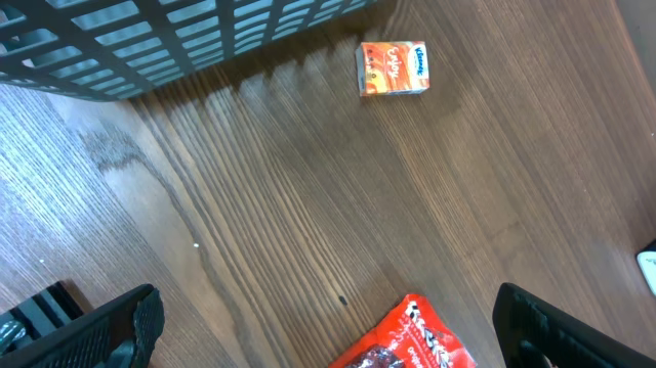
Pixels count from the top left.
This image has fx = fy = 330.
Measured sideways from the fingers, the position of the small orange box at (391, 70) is 6.5 centimetres to the right.
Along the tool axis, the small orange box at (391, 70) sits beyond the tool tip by 29.3 centimetres.
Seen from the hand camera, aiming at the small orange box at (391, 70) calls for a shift up.
